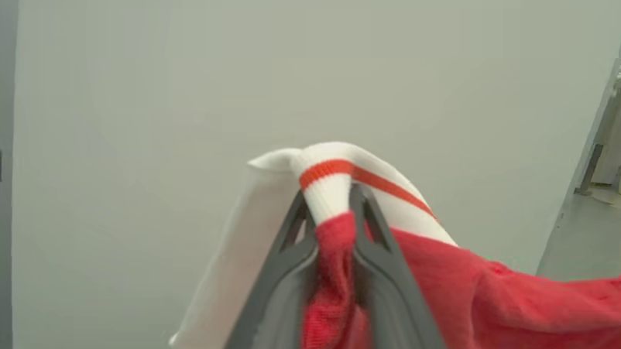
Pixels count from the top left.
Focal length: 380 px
* **camera-to-point <217, 210> distance:** 19.4 in
* **point <220, 26> z-depth:** 16.8 in
* **point <442, 56> depth value:** 21.5 in
* **distance camera to point <432, 105>:** 22.3 in
* **range to point <88, 147>:** 16.3 in
* **camera depth of point <561, 148>:** 27.9 in
* **point <8, 318> depth from viewpoint:** 17.2 in
